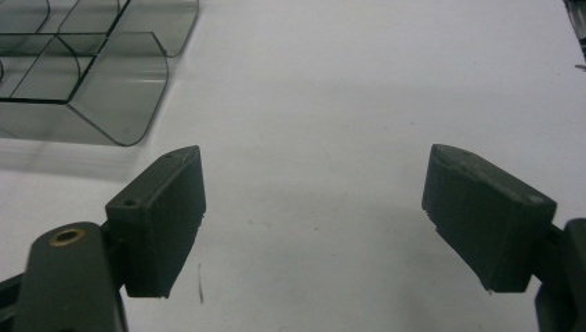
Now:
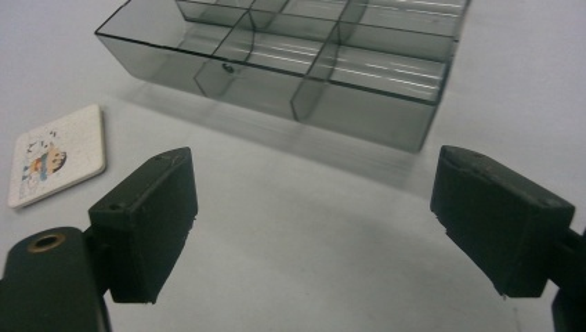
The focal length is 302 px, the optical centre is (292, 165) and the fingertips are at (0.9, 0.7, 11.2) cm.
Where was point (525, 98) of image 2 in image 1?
[239, 74]
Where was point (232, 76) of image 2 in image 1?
out of view
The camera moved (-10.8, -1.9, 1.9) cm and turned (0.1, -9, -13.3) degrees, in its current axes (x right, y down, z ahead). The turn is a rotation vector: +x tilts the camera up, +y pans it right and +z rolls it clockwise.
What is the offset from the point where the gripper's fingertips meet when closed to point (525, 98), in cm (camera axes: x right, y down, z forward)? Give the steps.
Match in image 1: (239, 74)
Lens distortion: small
Without the rotation = (239, 74) rotated by (-0.1, 9, 13.3) degrees = (309, 71)
Shift in x = 309 - 525 = -216 px
Pixels from centre = 309 - 292 = 17 px
Depth = (focal length * move right - pixels from centre * move ahead) / shift = (302 * (-10.8) - 17 * 1.9) / (-216) = (-3261.6 - 32.3) / (-216) = -3293.9 / (-216) = 15.2 cm
Right of the camera ≈ 11.9 cm
Down from the camera ≈ -3.4 cm
Offset = (right, down, depth) - fingertips = (11.9, -3.4, 15.2) - (0.9, 0.7, 11.2) = (11.0, -4.1, 4.0) cm
Between the fingers? no
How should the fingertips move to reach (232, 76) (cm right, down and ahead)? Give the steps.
Match in image 1: out of view, so can't triangulate
Depth by eye ≈ 14.1 cm
Right of the camera = (x - centre x) * depth / focal length = (232 - 292) * 14.1 / 302 = -2.8 cm
Down from the camera = (y - centre y) * depth / focal length = (76 - 165) * 14.1 / 302 = -4.2 cm
Offset = (right, down, depth) - fingertips = (-2.8, -4.2, 14.1) - (0.9, 0.7, 11.2) = (-3.7, -4.9, 2.9) cm
Between the fingers? no
